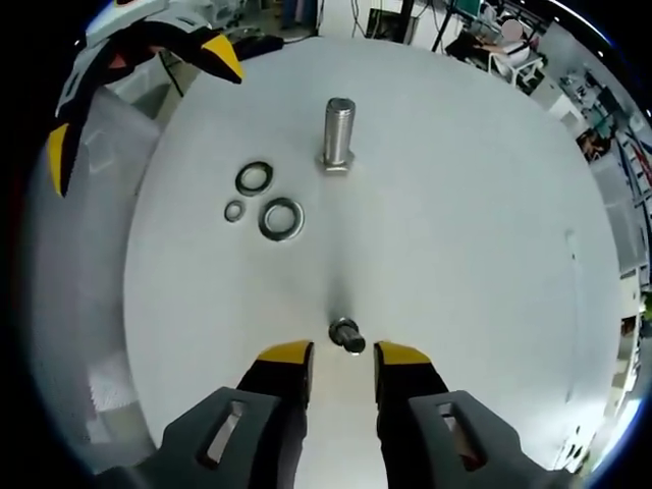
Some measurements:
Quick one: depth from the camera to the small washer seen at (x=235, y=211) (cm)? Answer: 16.2 cm
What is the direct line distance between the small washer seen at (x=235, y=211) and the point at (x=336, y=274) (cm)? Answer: 9.7 cm
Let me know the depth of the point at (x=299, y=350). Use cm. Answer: 9.4 cm
